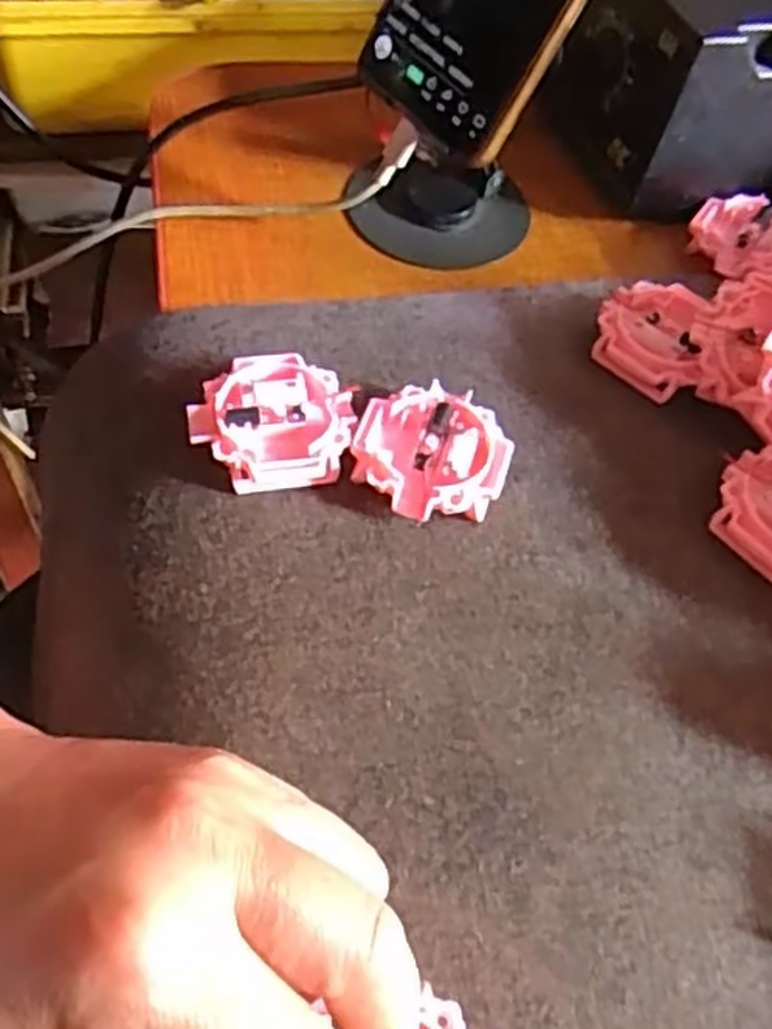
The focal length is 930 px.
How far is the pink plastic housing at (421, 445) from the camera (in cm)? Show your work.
Edge pixels: (349, 453), (512, 453)
True size ≈ 5.7 cm
Size in pixels = 512 − 349 = 163 px
Depth = focal length × true size / size in pixels = 930 × 5.7 / 163 = 32.5 cm
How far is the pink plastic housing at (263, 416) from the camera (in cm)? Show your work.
Edge pixels: (187, 418), (359, 418)
True size ≈ 6.0 cm
Size in pixels = 359 − 187 = 172 px
Depth = focal length × true size / size in pixels = 930 × 6.0 / 172 = 32.4 cm
